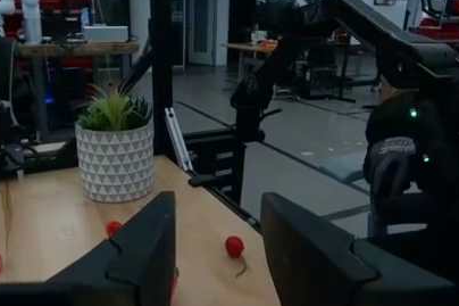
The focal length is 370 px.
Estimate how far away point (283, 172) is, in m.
2.860
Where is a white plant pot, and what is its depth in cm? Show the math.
Pixel: (113, 151)
Opposite edges: (78, 164), (153, 162)
Size in pixels = √((153 - 78)² + (164 - 162)²) = 75 px
Real size ≈ 12.7 cm
Depth = focal length · real size / size in pixels = 370 · 12.7 / 75 = 62.7 cm
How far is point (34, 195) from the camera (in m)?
0.659
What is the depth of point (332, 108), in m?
4.859
